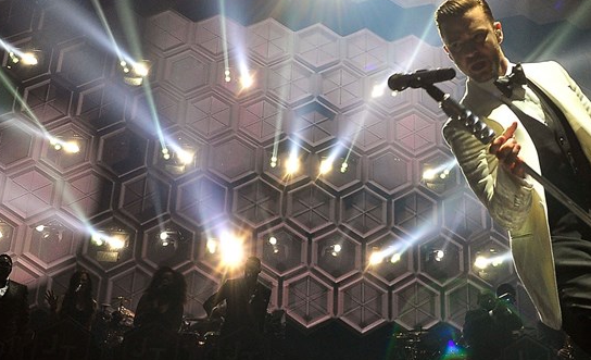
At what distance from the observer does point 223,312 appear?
204 inches

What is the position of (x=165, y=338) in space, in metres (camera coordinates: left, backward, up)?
(0.67, -3.18, -0.85)

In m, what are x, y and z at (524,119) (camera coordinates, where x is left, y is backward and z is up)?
(-0.64, -1.50, 0.17)

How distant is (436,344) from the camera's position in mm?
5088

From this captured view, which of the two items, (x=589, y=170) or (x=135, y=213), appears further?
(x=135, y=213)

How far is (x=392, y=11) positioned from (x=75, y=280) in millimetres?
5189

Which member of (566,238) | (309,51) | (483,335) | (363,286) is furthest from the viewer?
(309,51)

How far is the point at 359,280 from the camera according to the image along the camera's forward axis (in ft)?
22.4

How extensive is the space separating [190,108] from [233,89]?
0.59 m

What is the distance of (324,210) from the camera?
7161mm

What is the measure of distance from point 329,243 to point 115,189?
2.57m

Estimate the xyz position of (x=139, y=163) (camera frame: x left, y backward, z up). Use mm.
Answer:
(1798, -7259, 181)

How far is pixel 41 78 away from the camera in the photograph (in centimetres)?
755

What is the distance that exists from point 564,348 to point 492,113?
2.37 metres

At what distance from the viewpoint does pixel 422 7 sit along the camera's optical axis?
7.80 metres

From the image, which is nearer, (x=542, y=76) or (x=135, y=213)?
(x=542, y=76)

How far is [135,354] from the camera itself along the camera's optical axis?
312cm

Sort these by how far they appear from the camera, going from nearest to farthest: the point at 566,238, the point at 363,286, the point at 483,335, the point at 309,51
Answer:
the point at 566,238 → the point at 483,335 → the point at 363,286 → the point at 309,51

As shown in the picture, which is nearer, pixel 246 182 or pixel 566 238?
pixel 566 238

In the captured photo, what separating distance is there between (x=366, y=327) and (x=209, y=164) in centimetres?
277

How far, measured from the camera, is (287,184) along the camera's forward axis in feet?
23.8

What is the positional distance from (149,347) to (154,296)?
4.35 feet

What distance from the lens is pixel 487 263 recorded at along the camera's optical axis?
275 inches
